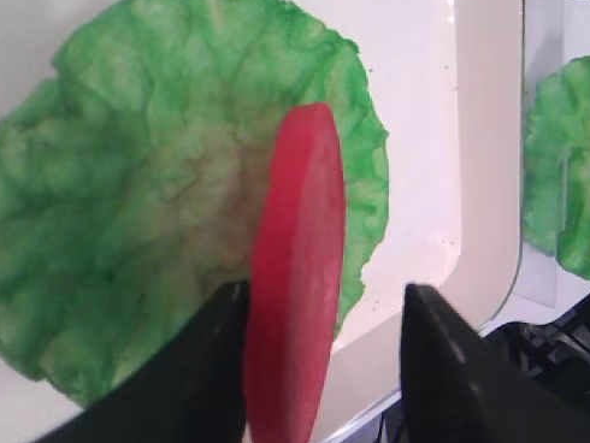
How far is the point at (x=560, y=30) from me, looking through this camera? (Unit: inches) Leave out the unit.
9.6

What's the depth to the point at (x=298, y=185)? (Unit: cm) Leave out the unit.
11.2

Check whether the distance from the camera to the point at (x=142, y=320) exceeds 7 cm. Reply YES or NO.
YES

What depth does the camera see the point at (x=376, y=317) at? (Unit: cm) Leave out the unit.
24.1

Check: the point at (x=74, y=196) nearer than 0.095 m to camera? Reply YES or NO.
NO

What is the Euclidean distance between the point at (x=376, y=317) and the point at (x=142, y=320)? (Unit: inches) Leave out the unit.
4.5

